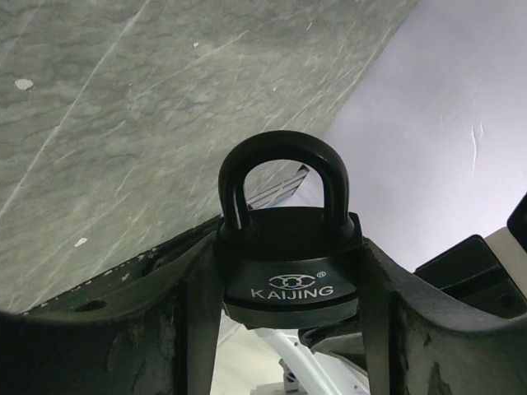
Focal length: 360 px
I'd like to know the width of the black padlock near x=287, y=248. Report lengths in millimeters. Around 50 mm across.
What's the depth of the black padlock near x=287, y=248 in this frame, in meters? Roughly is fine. The depth is 0.12 m.
